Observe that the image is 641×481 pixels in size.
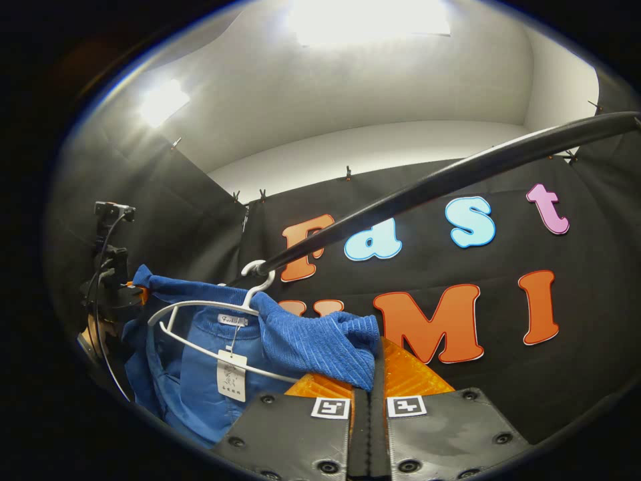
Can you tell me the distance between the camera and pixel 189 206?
2.861 feet

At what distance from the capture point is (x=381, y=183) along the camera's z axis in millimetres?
915

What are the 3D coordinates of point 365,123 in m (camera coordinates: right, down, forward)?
(0.419, -1.456, 1.983)

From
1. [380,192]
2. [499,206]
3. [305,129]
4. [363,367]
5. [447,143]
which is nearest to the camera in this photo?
[363,367]

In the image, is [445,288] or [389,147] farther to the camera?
[389,147]

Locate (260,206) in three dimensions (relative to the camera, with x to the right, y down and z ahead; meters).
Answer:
(-0.321, -0.201, 1.083)

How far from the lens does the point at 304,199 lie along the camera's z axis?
1.034 metres

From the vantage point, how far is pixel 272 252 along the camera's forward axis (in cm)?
89.7

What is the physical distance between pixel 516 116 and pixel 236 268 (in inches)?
126.42

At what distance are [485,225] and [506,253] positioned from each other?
0.471 feet

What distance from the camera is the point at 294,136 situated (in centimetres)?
215.2

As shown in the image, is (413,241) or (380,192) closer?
(413,241)

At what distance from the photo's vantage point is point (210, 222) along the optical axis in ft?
3.225

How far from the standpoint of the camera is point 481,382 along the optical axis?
368 millimetres

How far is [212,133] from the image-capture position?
1.853 m

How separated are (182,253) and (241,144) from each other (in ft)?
6.042

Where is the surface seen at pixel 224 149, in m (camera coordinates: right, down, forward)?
(-1.183, -1.180, 2.147)

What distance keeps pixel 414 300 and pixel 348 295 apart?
22.3 cm

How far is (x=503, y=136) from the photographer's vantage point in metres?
1.365

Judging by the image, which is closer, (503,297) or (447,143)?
(503,297)

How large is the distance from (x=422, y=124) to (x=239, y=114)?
74.64 inches

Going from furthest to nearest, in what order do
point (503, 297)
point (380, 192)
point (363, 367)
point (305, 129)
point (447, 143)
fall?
1. point (305, 129)
2. point (447, 143)
3. point (380, 192)
4. point (503, 297)
5. point (363, 367)

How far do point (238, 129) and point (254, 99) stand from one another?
0.440 metres
